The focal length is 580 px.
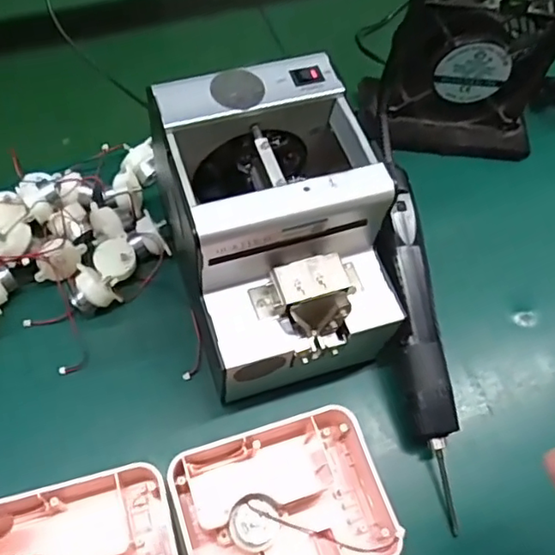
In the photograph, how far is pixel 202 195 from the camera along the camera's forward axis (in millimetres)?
433

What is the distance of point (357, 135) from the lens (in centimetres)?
37.6

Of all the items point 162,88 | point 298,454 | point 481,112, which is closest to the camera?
point 162,88

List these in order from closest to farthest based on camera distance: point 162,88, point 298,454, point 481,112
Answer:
point 162,88
point 298,454
point 481,112

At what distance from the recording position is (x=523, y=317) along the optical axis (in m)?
0.482

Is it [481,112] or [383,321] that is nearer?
[383,321]

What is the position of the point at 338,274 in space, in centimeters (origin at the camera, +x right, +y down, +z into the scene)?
(3.8, -0.2, 37.1)

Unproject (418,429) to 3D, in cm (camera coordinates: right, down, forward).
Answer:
(9.8, 10.7, 41.8)

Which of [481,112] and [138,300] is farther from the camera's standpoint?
[481,112]

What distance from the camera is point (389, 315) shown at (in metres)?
0.386

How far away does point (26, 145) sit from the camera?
20.65 inches

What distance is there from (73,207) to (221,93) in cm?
17.1

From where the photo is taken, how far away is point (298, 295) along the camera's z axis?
0.363m

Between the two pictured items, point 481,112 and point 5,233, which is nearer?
point 5,233

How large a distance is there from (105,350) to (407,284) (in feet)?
0.756

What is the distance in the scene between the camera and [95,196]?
47.3 centimetres

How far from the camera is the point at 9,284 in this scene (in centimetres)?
43.3

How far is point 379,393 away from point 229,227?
18.7 cm

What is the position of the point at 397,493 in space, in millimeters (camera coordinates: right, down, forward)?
(86, 157, 431)

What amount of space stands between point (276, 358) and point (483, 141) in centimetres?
31.6

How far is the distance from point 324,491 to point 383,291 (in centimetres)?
14.3

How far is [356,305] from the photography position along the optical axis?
386 millimetres

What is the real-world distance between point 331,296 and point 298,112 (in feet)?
0.415
